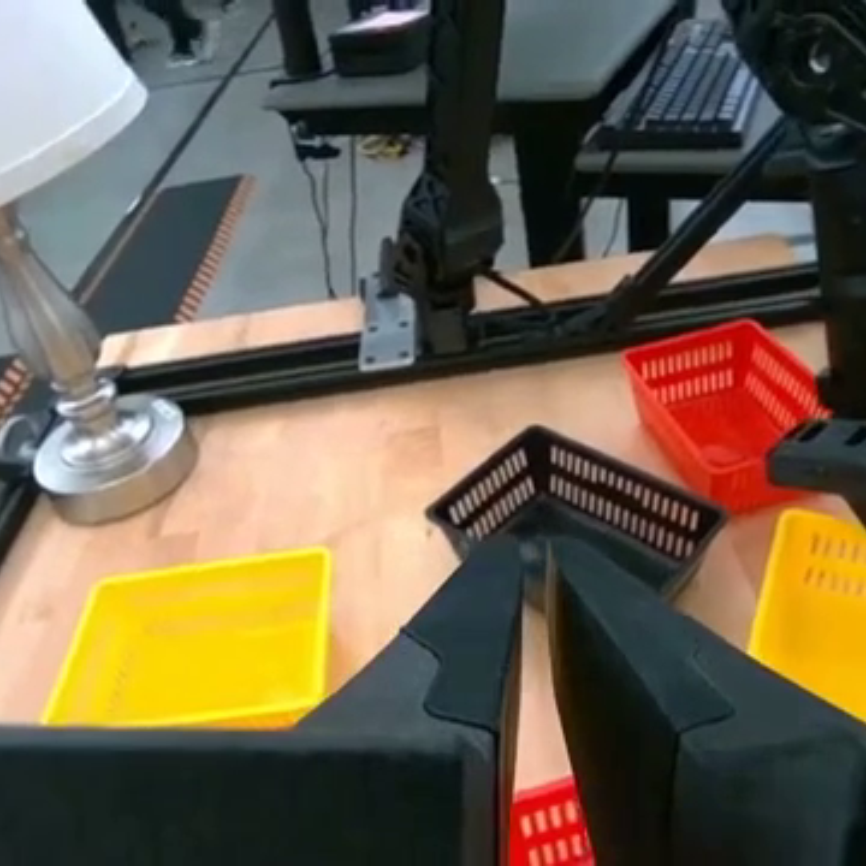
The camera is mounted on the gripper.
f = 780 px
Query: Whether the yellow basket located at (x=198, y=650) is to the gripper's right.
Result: no
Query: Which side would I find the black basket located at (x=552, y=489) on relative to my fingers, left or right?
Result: right
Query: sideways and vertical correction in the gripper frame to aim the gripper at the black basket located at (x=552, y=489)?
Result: 5.5 centimeters right; 16.7 centimeters down
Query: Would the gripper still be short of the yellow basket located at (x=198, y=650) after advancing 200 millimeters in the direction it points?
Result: yes
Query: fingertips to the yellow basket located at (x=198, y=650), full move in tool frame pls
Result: 17.6 centimeters left; 23.7 centimeters down; 31.9 centimeters forward
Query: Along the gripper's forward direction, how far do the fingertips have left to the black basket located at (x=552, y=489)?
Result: 41.4 centimeters
